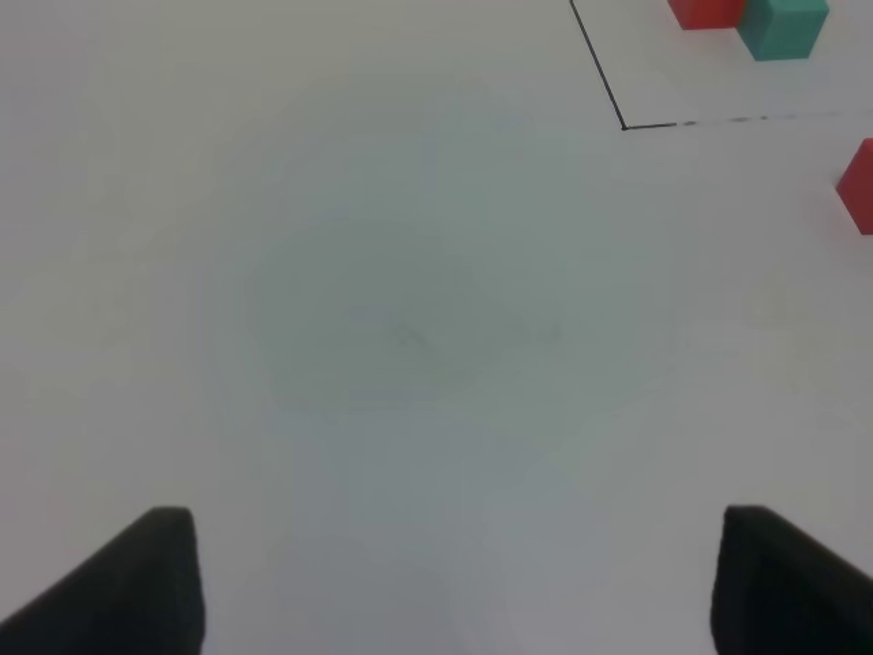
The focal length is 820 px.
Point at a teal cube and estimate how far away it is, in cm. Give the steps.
Position in the image: (778, 27)
Edges: (738, 30), (820, 30)
Size in pixels = 820 - 738 = 82 px
Physical size ≈ 5.3 cm
Depth = focal length · physical size / size in pixels = 820 · 5.3 / 82 = 53.0 cm
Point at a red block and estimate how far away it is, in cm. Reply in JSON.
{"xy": [853, 198], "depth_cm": 47.5}
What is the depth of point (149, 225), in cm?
45.8
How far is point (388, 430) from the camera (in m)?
0.384
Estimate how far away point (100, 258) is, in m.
0.442
